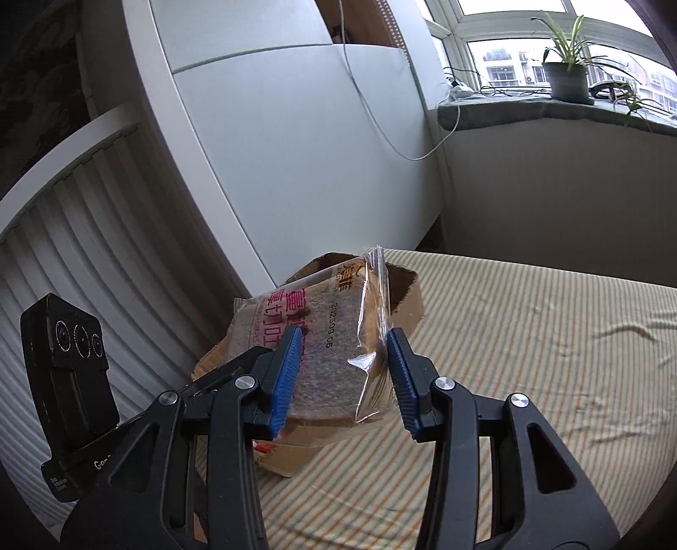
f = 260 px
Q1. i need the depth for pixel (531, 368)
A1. Roughly 18.9 centimetres from the viewpoint.

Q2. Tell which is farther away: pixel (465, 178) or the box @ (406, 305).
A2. Pixel (465, 178) is deeper.

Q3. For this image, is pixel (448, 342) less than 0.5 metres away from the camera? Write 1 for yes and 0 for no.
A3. 1

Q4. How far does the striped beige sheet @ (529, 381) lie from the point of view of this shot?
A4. I'd estimate 18.1 centimetres.

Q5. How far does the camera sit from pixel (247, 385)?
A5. It's roughly 7.5 centimetres from the lens.

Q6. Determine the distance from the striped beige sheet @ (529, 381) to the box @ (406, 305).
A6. Somewhere around 15.2 centimetres.

